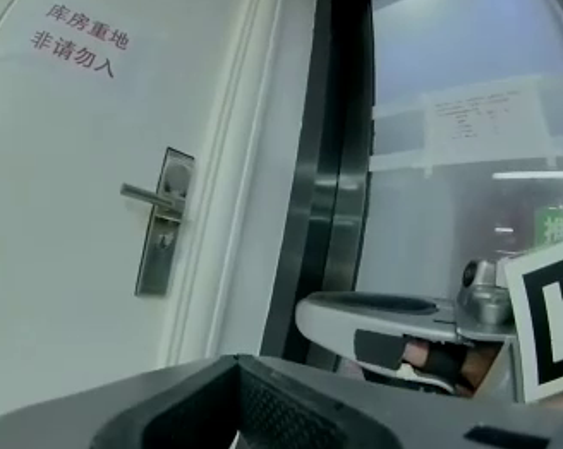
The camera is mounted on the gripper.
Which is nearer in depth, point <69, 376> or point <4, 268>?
point <4, 268>

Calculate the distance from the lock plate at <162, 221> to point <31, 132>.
approximately 31.5 cm

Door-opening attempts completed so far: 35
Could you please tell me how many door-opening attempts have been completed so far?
35 attempts

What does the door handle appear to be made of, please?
Silver-coloured metal

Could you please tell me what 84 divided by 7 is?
84 divided by 7 is 12.

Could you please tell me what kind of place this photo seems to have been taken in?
It seems to be indoors, beside a closed white door and a glass panel.

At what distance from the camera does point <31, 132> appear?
approximately 32.0 cm

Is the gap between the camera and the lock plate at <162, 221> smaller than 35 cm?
no

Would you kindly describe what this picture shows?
A tilted view shows a white door with red Chinese writing and a lever handle, next to a dark frame and a glass panel with a paper notice, with grey and black gripper parts and a black-and-white marker in the foreground.

